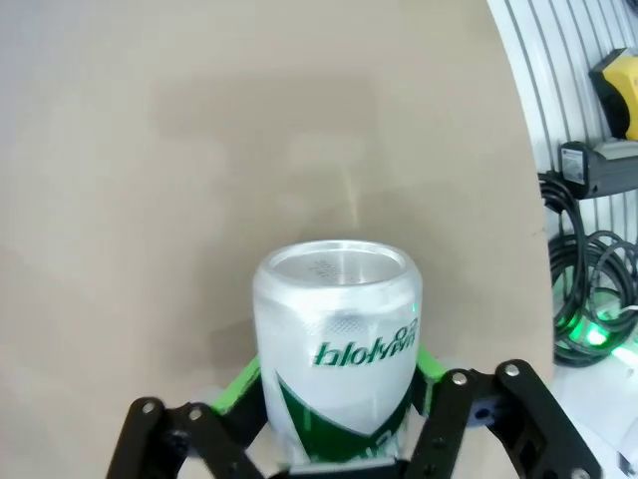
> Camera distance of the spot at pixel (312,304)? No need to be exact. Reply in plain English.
The distance between the camera and the spot at pixel (312,304) comes out to 3 inches.
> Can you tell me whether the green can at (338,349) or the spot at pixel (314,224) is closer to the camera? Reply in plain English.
Between the green can at (338,349) and the spot at pixel (314,224), the one more in the foreground is the green can at (338,349).
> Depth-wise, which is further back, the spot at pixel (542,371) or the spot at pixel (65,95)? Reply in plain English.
Of the spot at pixel (542,371) and the spot at pixel (65,95), the one farther from the camera is the spot at pixel (542,371).
